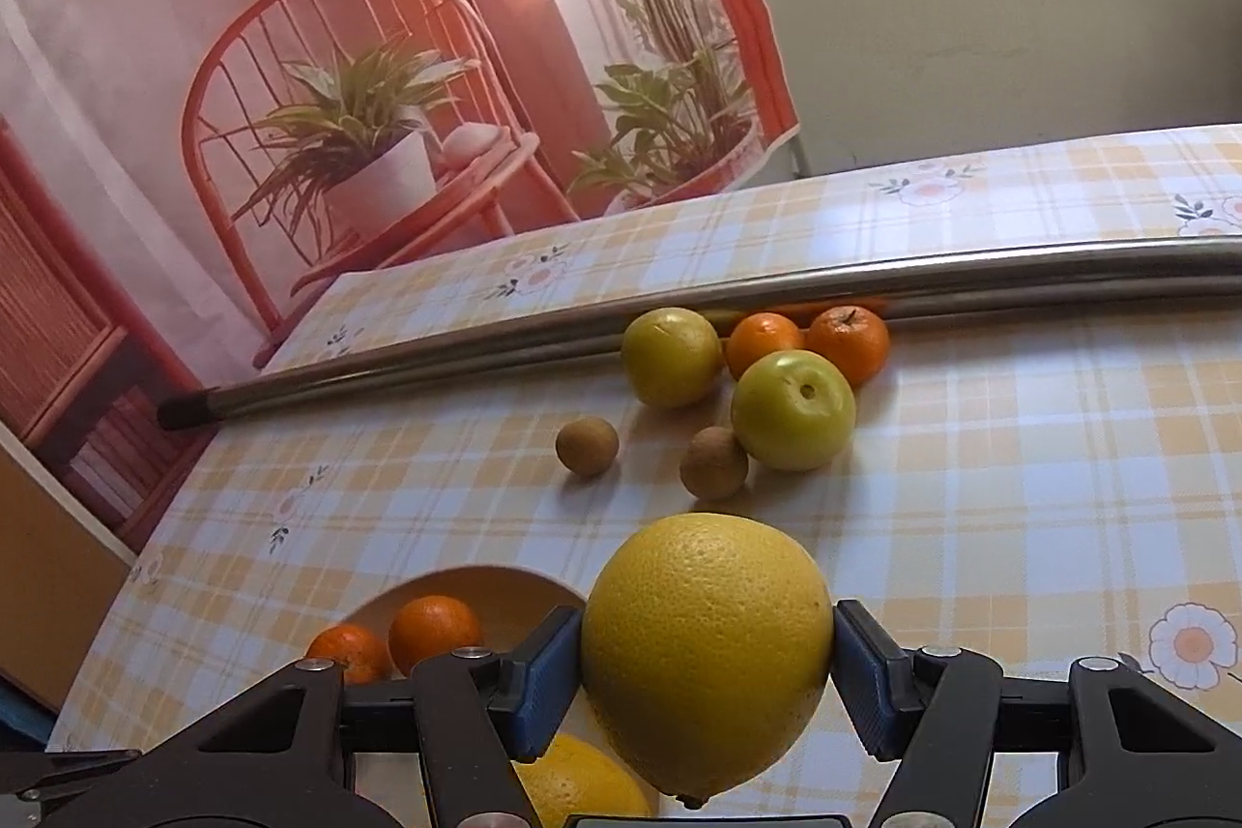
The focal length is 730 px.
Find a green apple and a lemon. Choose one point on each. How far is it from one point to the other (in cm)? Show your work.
Green apple: at (791, 408), depth ≈ 26.5 cm
Lemon: at (705, 640), depth ≈ 11.3 cm
Offset across the image ≈ 5.5 cm
Depth offset = 26.5 - 11.3 = 15.2 cm
Total distance = sqrt(offset across the image^2 + depth offset^2) = sqrt(5.5^2 + 15.2^2) = 16.2 cm
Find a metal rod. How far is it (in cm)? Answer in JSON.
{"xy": [1091, 273], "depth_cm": 27.8}
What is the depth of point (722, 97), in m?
1.073
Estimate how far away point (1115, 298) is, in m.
0.280
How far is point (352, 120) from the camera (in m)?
0.705
